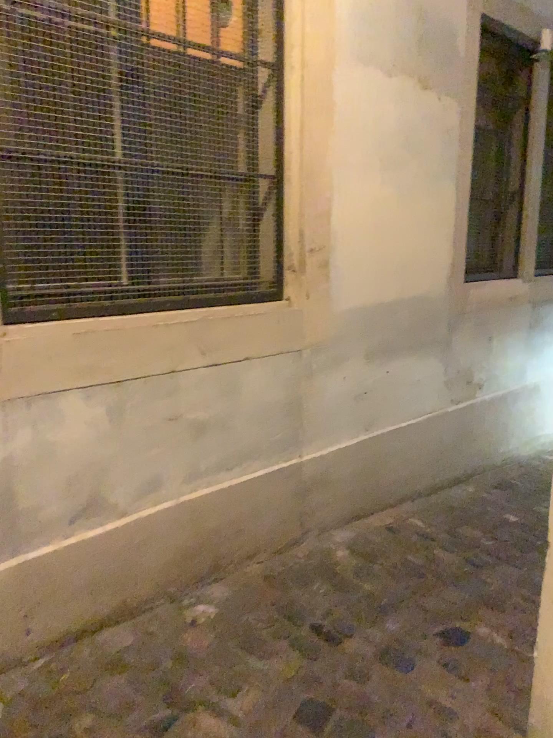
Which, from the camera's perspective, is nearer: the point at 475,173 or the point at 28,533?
the point at 28,533

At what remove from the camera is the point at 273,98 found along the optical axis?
2.19 metres

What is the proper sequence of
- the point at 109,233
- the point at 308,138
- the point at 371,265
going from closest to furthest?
the point at 109,233
the point at 308,138
the point at 371,265

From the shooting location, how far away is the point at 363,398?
2645mm

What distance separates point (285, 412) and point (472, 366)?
1447mm

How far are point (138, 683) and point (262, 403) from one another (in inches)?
38.4

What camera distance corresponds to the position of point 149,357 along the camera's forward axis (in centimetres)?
185

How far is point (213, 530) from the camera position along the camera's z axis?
2.12 metres

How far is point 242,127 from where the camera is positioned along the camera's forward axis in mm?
2109

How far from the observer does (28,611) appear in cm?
168

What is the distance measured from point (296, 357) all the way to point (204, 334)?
18.1 inches

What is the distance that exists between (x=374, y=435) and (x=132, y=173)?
153 centimetres

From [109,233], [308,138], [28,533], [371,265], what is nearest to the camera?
[28,533]

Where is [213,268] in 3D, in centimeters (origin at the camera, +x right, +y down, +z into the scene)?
(-22, -32, 211)

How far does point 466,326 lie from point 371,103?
1325mm

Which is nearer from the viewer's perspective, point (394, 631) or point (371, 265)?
point (394, 631)

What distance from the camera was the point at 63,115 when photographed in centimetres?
166

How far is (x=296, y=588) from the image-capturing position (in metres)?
2.13

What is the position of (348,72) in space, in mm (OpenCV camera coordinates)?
(275, -1085, 2293)

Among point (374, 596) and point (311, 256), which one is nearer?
point (374, 596)

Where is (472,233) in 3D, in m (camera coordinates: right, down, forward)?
(1.06, -0.69, 3.30)

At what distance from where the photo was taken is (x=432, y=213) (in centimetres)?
284

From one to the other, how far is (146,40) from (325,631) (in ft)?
6.29
